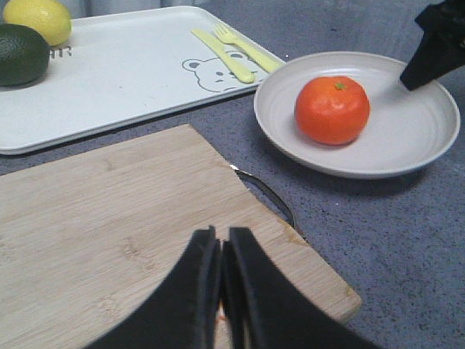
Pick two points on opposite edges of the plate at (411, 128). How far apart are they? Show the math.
True span ≈ 19.4 cm
Edge pixels: (256, 115), (459, 115)
Span in the image = 459 - 256 = 203 px
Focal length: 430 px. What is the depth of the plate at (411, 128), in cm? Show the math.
Distance from the camera = focal length · true span / span in the image = 430 · 19.4 / 203 = 41.1 cm
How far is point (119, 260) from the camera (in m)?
0.303
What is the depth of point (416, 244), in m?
0.361
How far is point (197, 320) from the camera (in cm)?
7.4
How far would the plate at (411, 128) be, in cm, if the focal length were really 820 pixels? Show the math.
Distance from the camera = focal length · true span / span in the image = 820 · 19.4 / 203 = 78.4 cm
